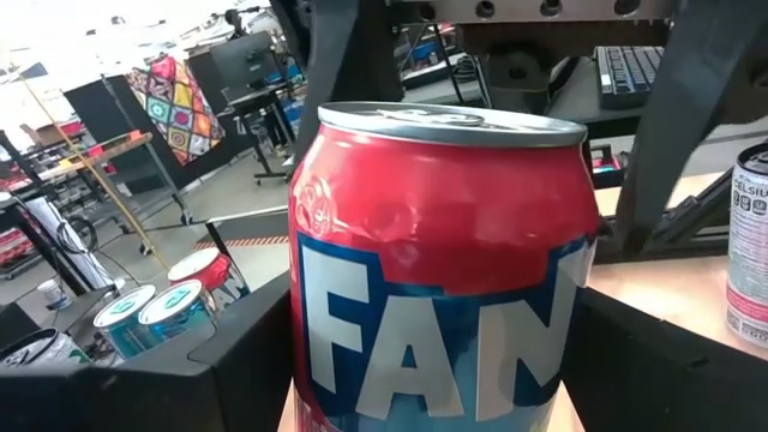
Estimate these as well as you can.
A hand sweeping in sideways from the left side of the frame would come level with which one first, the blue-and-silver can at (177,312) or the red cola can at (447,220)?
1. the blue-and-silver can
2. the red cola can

1

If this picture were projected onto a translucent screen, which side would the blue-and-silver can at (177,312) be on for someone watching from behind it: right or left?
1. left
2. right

2

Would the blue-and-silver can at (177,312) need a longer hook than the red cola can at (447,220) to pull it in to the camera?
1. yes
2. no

1

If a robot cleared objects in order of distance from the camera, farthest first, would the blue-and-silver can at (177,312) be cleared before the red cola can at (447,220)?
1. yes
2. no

1

